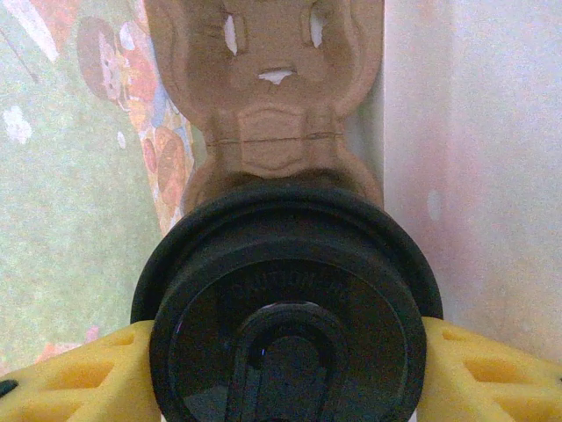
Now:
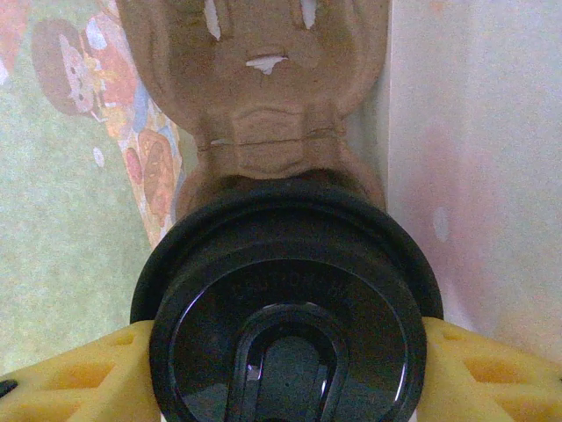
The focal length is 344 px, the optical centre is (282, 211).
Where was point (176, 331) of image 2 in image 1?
moved
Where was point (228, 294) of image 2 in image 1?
moved
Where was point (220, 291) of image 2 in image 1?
moved
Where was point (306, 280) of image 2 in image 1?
moved
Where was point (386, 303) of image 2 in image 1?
moved
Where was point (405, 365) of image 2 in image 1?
moved
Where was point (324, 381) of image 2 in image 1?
moved
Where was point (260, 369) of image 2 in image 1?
moved
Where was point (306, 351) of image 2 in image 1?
moved
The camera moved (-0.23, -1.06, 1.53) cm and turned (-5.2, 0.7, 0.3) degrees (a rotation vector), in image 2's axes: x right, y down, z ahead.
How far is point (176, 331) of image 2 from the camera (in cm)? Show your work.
In image 1: it moved, so can't triangulate
Estimated depth: about 7.7 cm
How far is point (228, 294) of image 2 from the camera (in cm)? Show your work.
In image 1: it moved, so can't triangulate
Estimated depth: about 7.7 cm
